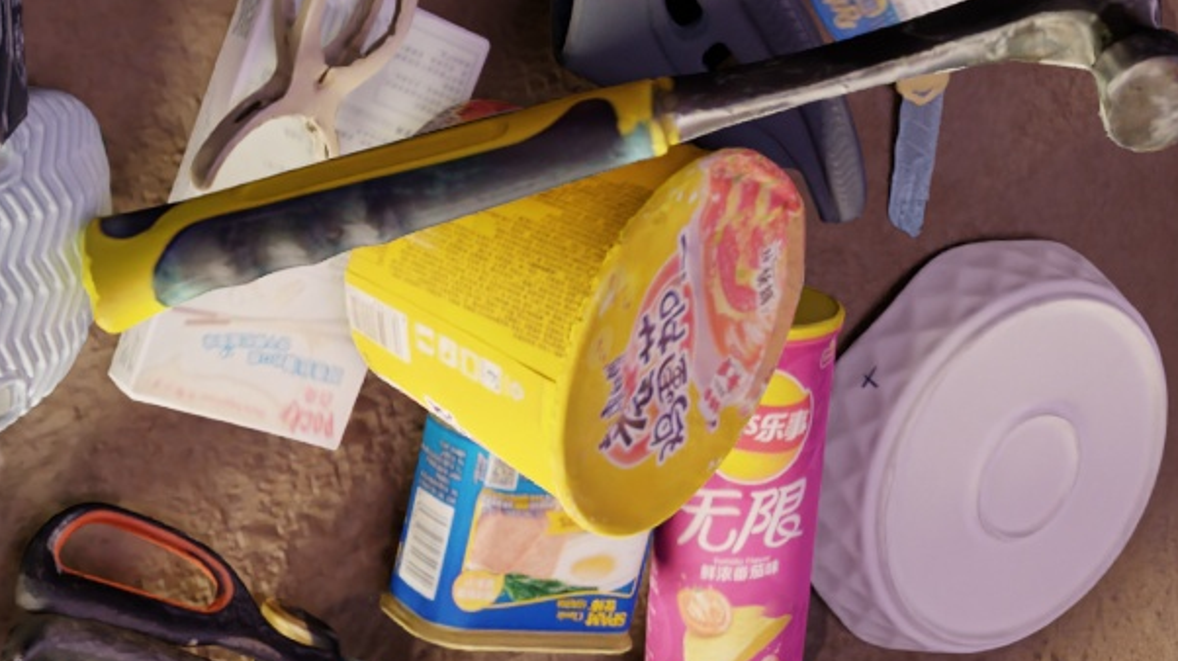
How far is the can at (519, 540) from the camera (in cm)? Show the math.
Endpoints: (401, 524), (642, 583)
Real size ≈ 9.7 cm
Size in pixels = √((642 - 401)² + (583 - 524)²) = 248 px
Focal length ≈ 1800 px
Distance = focal length · real size / size in pixels = 1800 · 9.7 / 248 = 70.4 cm
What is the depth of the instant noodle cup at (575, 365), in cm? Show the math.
Endpoints: (343, 288), (803, 288)
Real size ≈ 15.9 cm
Size in pixels = 803 - 343 = 460 px
Distance = focal length · real size / size in pixels = 1800 · 15.9 / 460 = 62.2 cm
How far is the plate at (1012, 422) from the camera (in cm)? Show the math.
Endpoints: (988, 240), (988, 650)
Real size ≈ 18.9 cm
Size in pixels = 650 - 240 = 410 px
Distance = focal length · real size / size in pixels = 1800 · 18.9 / 410 = 83.0 cm
